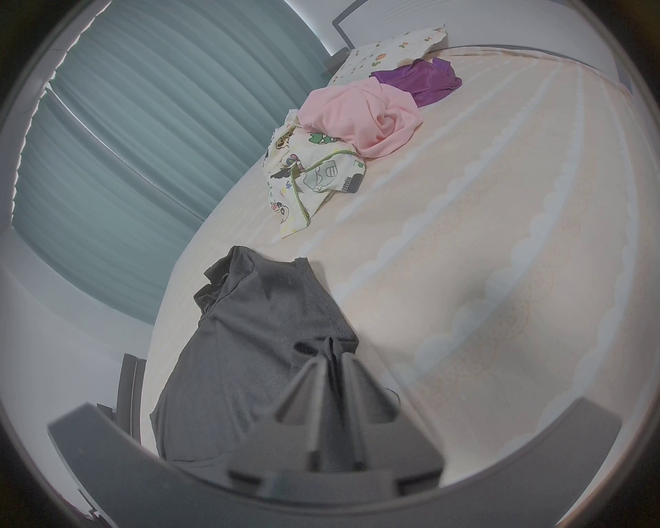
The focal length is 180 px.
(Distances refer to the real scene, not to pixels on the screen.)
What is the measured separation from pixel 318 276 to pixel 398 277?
0.08 m

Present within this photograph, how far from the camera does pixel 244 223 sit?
1.275ft

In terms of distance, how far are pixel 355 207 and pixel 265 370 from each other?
18.5cm

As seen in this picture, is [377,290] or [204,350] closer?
[377,290]

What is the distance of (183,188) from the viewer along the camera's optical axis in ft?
3.63

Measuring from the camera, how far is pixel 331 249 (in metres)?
0.18

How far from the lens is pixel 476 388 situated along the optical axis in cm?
6.4

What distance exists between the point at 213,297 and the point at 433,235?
31.0cm

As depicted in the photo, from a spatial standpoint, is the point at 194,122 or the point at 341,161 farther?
the point at 194,122

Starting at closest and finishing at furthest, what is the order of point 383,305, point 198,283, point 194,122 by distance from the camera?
point 383,305
point 198,283
point 194,122

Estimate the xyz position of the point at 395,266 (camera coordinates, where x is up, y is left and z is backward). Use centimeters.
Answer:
(-0.2, -4.9, -13.0)

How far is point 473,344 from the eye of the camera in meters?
0.08

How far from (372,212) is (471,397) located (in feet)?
0.54

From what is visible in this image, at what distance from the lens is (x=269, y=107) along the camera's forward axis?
1.04 meters

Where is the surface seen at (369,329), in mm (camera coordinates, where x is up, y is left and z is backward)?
(-45, -27, -118)

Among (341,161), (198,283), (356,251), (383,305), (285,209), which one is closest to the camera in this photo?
(383,305)

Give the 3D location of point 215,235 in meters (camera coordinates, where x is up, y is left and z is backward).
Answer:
(0.096, 0.387, -0.540)

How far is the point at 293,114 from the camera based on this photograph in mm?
261

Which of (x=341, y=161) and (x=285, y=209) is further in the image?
(x=285, y=209)

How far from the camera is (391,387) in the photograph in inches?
3.56

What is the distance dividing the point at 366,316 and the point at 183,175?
1.65m

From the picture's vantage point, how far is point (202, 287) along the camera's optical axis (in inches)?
10.26

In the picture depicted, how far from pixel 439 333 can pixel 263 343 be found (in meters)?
0.14
